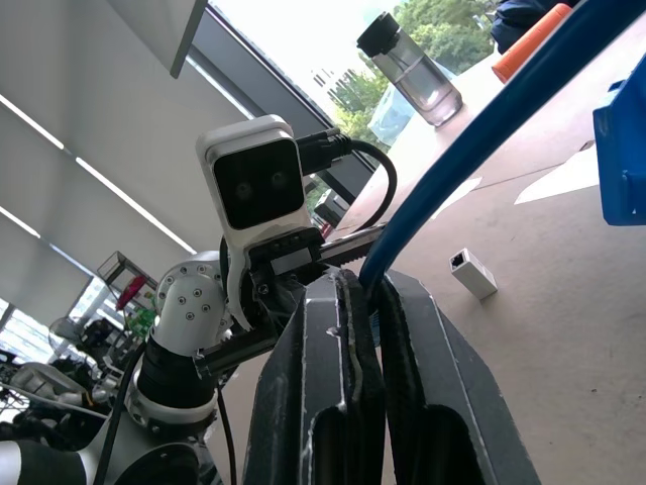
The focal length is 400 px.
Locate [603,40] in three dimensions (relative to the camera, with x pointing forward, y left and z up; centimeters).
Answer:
(5.2, -3.8, 2.7)

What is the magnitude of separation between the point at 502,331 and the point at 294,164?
18.0 cm

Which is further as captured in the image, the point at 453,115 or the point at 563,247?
the point at 453,115

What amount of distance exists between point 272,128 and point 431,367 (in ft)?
0.506

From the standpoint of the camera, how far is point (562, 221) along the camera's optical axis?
28.8 cm

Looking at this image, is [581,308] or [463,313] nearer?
[581,308]

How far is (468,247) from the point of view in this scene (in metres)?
0.362

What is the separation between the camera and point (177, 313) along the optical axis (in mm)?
275

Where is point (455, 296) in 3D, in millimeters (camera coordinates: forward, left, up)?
(328, -114, -44)

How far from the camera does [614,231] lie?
0.245 metres

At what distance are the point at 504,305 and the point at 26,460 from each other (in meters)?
0.330

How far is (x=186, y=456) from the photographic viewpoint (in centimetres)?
29.6

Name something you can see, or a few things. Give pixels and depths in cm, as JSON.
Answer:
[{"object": "white coupler", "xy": [473, 274], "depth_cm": 29.5}]

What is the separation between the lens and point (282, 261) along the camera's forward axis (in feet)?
0.651

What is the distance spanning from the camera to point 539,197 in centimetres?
32.9

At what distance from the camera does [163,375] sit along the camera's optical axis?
11.12 inches

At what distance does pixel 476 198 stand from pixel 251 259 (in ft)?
0.971

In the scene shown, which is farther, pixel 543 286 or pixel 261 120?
pixel 543 286
